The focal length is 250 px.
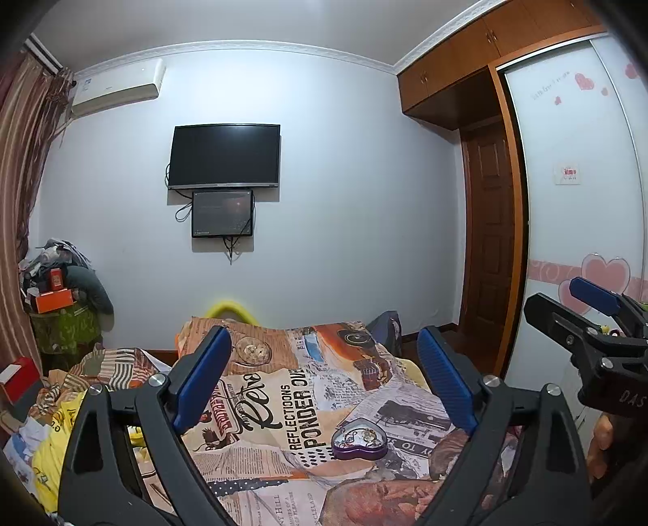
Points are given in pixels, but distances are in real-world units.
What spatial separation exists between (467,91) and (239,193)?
174.4cm

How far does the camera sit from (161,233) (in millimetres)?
1360

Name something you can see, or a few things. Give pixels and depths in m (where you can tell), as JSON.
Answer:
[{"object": "wardrobe", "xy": [575, 182]}, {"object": "TV", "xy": [224, 156], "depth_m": 1.380}, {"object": "small screen", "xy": [222, 213], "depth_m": 1.417}, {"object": "printed bedspread", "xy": [284, 401], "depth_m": 0.515}, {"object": "purple heart-shaped jewelry box", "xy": [359, 442], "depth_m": 0.361}, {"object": "orange box", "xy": [55, 302]}]

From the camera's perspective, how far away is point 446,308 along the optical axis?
220.9 centimetres

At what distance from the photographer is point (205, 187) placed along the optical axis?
1.383 meters

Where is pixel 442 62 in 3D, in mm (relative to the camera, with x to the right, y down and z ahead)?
(859, -1449, 1220)

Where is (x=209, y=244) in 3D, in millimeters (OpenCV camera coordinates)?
(-736, -106, 1478)

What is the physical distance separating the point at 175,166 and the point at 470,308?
2.641 m

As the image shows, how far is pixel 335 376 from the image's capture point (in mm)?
639

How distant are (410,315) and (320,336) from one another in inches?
51.37

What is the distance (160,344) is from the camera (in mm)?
1408

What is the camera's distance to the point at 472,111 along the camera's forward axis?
1.531 meters

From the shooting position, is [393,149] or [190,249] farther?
[393,149]

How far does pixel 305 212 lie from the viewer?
5.442ft

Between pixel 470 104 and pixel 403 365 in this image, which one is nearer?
pixel 403 365

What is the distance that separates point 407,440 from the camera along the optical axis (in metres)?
0.362

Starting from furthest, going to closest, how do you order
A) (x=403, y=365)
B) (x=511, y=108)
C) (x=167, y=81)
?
(x=167, y=81), (x=511, y=108), (x=403, y=365)

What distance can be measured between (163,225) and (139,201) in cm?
25.8
